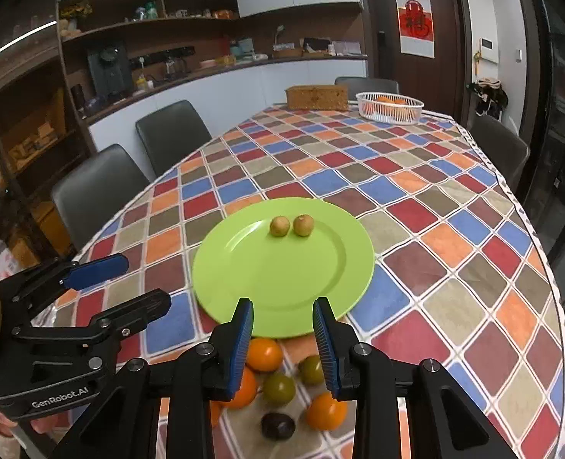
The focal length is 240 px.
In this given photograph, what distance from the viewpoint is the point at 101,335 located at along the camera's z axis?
82 mm

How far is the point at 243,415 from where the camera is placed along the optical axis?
0.161 meters

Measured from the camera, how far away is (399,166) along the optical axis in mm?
456

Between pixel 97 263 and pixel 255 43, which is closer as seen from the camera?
pixel 97 263

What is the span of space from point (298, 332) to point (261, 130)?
695 millimetres

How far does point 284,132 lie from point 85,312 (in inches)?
27.05

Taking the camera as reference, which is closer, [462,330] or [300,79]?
[462,330]

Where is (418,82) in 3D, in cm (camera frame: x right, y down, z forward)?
(128.7, -142.4, 165.9)

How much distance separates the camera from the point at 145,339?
22.7cm

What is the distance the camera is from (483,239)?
0.892 ft

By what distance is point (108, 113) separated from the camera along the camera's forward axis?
735 mm

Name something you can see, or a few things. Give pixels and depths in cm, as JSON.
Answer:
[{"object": "green plate", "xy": [280, 283], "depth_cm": 26.6}, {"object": "woven box", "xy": [317, 97], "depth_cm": 85.6}, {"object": "white basket", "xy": [390, 107], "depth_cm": 68.2}]

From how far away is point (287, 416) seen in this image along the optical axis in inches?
5.73

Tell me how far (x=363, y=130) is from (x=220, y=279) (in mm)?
618

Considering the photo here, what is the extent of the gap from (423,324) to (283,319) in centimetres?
14.9

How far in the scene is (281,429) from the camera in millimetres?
135

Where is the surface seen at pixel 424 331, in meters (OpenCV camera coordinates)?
(0.148, 0.104, 0.196)

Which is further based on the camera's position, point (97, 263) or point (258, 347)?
point (258, 347)
